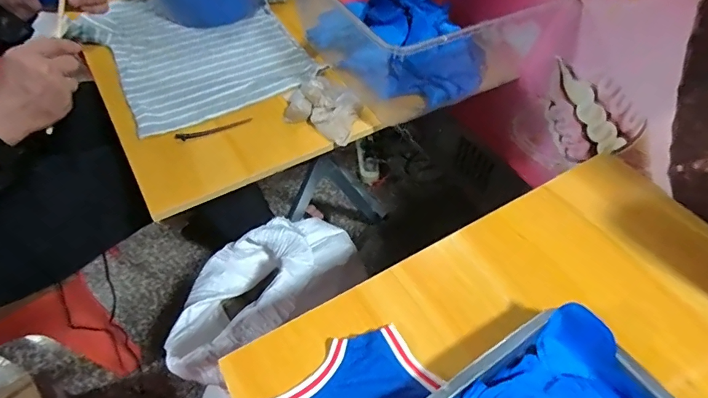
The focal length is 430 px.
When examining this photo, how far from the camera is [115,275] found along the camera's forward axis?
1.124 m

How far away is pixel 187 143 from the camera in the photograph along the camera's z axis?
0.597m

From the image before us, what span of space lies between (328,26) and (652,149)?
1.715 ft

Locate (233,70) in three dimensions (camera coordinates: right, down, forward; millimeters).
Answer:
(-201, -215, 713)

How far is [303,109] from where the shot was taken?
60.3 centimetres

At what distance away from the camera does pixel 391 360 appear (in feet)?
1.407

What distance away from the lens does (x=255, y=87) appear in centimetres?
67.9

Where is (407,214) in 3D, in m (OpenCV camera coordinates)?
(0.152, 0.045, 1.211)

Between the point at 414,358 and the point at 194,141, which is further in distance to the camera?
the point at 194,141

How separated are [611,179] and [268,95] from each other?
1.736 ft

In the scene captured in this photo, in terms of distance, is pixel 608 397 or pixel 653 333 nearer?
pixel 608 397

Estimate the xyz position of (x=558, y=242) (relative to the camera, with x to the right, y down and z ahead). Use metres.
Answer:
(0.262, 0.055, 0.548)

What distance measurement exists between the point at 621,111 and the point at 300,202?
1.943ft

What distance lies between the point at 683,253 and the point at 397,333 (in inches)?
15.45

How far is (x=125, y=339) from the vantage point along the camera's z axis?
0.836m

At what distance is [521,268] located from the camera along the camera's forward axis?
510 mm

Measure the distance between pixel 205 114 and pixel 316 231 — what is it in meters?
0.356

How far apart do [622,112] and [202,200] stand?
1.979 feet

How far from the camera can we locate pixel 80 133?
1.956 feet

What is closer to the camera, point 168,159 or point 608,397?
point 608,397

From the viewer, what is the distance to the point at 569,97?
68.4 cm

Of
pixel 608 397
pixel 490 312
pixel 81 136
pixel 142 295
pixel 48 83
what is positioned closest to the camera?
pixel 608 397

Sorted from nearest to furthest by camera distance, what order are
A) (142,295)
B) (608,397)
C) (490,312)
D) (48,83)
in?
(608,397) → (490,312) → (48,83) → (142,295)
